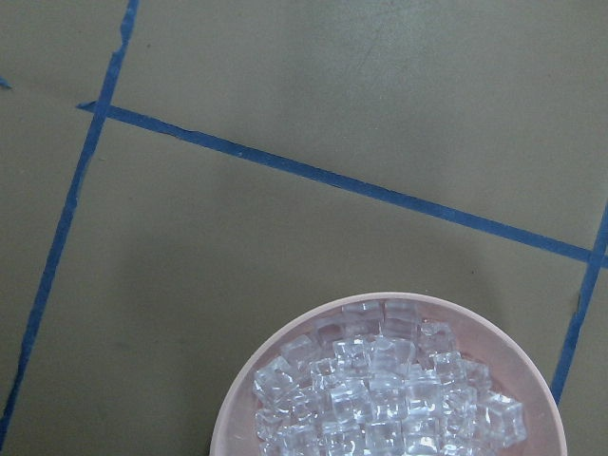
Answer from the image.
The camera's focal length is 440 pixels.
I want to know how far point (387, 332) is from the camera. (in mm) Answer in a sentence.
The camera is 280 mm from point (387, 332).
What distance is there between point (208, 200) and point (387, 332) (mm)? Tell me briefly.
Around 168 mm, point to point.
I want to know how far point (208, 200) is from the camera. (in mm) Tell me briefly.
Around 344 mm.
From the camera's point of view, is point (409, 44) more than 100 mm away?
yes
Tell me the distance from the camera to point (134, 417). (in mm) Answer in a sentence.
Point (134, 417) sits about 344 mm away.
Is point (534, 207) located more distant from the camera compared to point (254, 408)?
yes
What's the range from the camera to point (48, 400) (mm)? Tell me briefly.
Roughly 344 mm.
